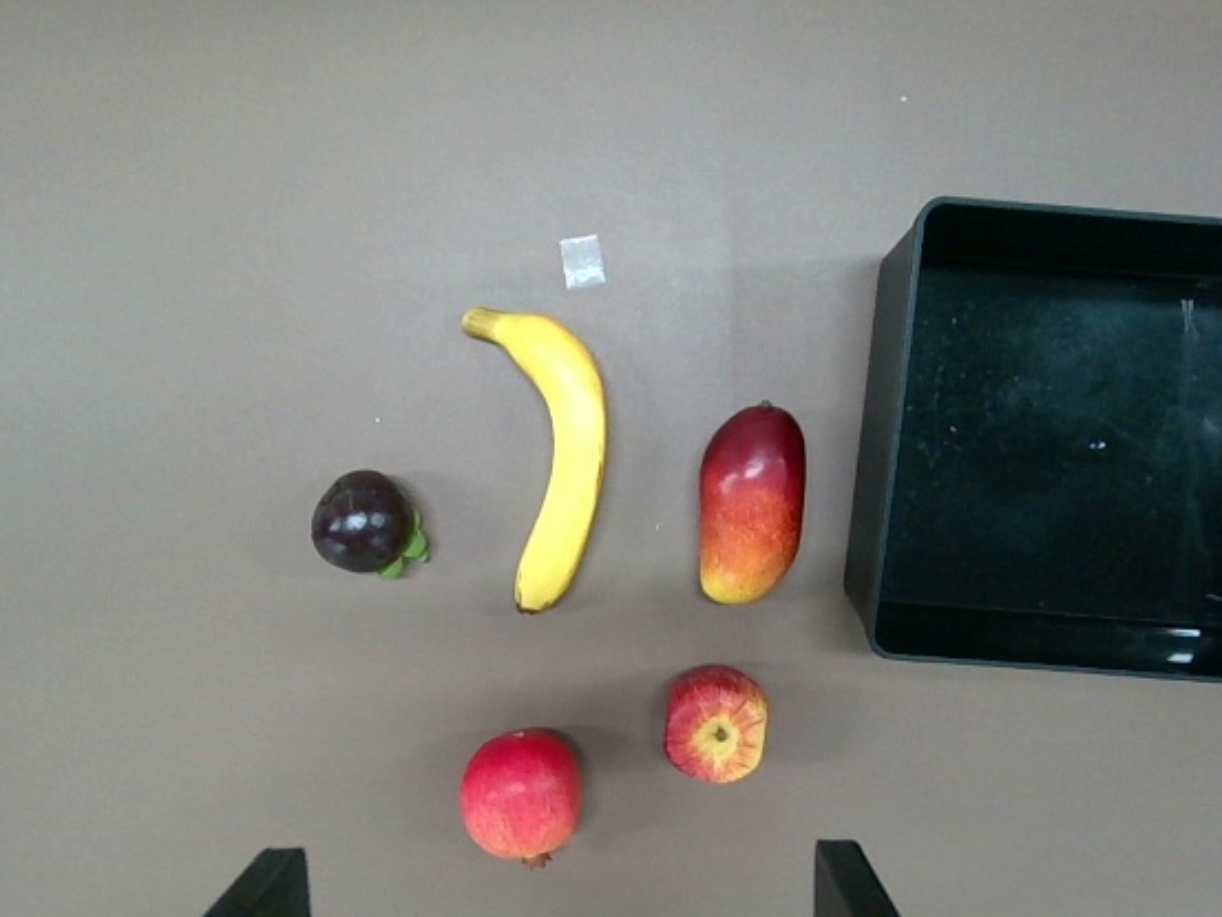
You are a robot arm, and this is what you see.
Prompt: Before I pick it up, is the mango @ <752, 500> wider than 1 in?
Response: yep

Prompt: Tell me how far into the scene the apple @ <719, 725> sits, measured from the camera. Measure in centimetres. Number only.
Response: 51.2

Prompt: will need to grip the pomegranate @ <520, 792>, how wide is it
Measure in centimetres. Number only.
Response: 7.7

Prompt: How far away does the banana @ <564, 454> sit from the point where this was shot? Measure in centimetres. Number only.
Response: 51.2

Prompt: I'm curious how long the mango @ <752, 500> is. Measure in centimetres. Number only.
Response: 11.4

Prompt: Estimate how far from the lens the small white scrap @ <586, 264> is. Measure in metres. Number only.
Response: 0.527

